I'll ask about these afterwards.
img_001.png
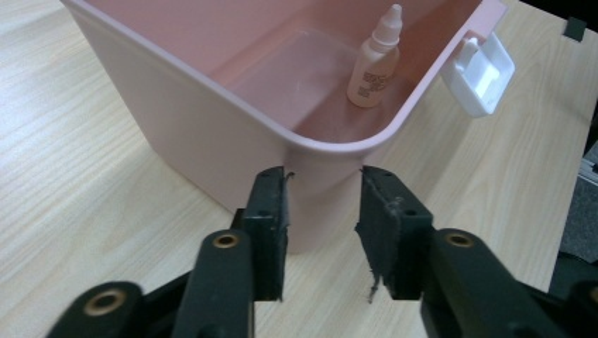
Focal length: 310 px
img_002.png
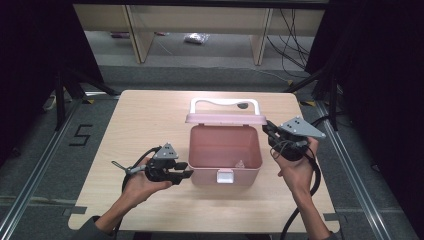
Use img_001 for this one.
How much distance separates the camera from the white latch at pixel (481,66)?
0.141 m

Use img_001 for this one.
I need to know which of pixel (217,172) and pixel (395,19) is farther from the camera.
pixel (395,19)

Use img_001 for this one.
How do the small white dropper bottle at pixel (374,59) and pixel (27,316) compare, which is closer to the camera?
pixel (27,316)

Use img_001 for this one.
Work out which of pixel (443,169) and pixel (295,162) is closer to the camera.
pixel (295,162)

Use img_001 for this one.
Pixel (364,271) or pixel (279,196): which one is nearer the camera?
pixel (279,196)

